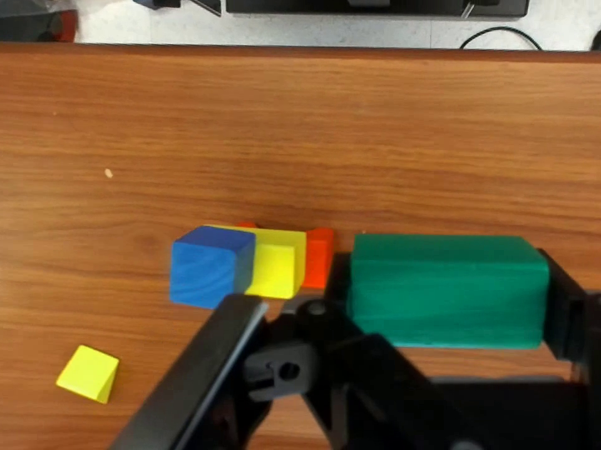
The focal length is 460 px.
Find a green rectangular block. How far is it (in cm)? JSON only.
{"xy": [448, 291], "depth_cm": 15.1}
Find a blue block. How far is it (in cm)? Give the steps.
Location: (215, 250)
Edges: (207, 307), (215, 228)
Apparent size = √((215 − 207)² + (307 − 228)²) = 79 px
Real size ≈ 4.0 cm
Distance from the camera = focal length × real size ÷ apparent size = 460 × 4.0 ÷ 79 = 23.3 cm
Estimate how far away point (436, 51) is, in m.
0.27
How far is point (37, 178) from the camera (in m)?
0.31
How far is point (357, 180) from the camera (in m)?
0.29
